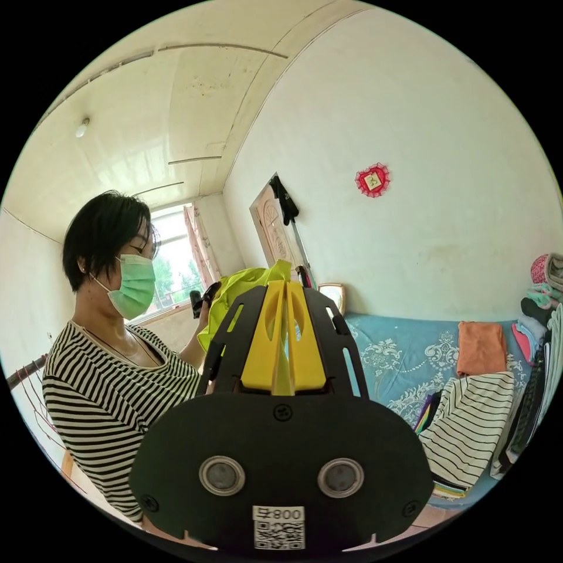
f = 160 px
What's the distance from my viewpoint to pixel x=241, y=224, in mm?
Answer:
~3526 millimeters.
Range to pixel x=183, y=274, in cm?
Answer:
~365.5 centimeters.
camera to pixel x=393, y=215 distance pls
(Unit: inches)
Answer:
~39.4 inches.
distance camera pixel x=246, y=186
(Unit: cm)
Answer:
~270.3 centimeters.
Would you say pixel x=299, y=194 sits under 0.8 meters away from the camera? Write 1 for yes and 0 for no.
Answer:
0
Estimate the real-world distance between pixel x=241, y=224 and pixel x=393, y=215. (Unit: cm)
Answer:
~320.0 centimeters.
